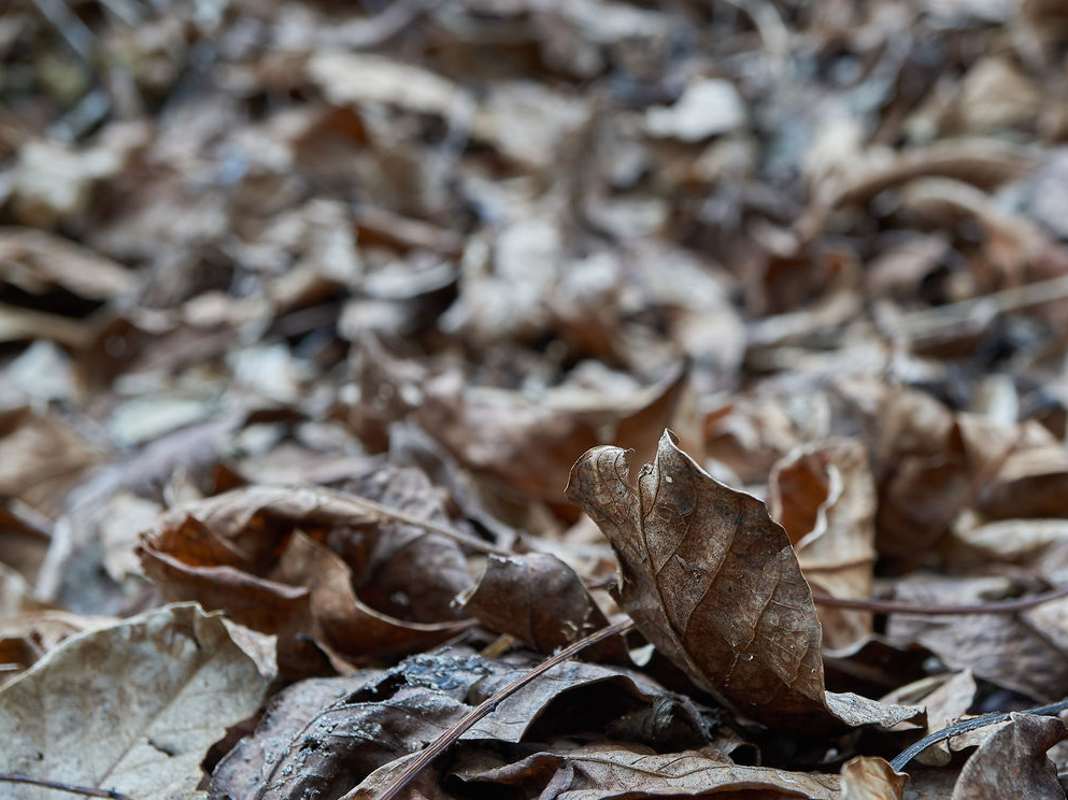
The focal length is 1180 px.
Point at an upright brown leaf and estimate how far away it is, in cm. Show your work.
Position in the image: (718, 588)
Endpoints: (597, 447), (839, 729)
Apparent span = √((839 − 597)² + (729 − 447)²) = 372 px
True span ≈ 6.2 cm
Depth = focal length × true span / apparent span = 1180 × 6.2 / 372 = 19.7 cm
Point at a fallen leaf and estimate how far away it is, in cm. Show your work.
Position in the image: (409, 719)
Endpoints: (214, 773), (685, 702)
Apparent span = √((685 − 214)² + (773 − 702)²) = 476 px
True span ≈ 8.4 cm
Depth = focal length × true span / apparent span = 1180 × 8.4 / 476 = 20.8 cm
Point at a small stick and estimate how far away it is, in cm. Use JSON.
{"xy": [445, 742], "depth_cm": 19.6}
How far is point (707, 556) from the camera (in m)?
0.196
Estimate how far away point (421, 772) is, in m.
0.198
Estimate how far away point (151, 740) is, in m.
0.228
